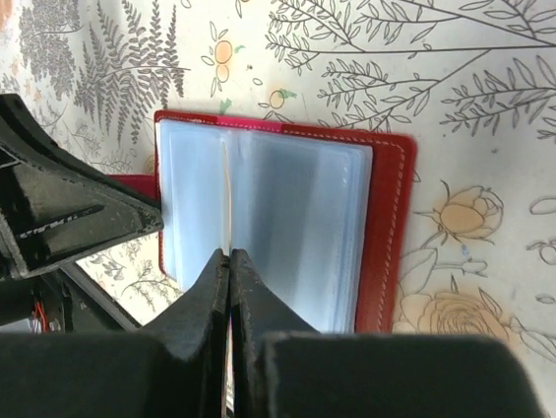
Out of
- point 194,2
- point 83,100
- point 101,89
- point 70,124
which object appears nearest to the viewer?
point 194,2

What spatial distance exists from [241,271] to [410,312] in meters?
0.08

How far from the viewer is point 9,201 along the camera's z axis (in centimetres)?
21.6

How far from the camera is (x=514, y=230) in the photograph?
134 mm

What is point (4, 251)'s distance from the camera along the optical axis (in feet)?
0.71

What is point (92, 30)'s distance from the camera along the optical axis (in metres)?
0.29

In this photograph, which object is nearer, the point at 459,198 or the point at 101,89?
the point at 459,198

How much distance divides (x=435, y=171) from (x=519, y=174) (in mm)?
24

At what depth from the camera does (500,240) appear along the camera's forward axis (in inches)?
5.37

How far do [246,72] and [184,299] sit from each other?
5.21 inches

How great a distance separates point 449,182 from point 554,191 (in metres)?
0.03

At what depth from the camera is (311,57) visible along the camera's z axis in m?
0.17

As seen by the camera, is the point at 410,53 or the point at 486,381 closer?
the point at 486,381

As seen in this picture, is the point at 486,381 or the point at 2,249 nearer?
the point at 486,381

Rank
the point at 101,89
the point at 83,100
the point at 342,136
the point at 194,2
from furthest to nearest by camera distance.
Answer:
the point at 83,100 > the point at 101,89 > the point at 194,2 > the point at 342,136

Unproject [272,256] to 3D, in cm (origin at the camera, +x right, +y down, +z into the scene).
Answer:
(-0.3, 2.2, 20.0)

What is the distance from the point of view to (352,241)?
16.9cm

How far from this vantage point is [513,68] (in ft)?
0.42

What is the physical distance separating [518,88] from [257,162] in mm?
105

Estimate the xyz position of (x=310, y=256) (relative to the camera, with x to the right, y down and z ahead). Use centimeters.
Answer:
(1.3, 2.0, 18.4)

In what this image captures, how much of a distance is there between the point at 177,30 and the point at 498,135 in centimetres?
17.0

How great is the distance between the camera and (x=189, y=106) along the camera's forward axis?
0.754 feet

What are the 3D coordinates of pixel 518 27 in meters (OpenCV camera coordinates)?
(0.066, -0.051, 0.124)
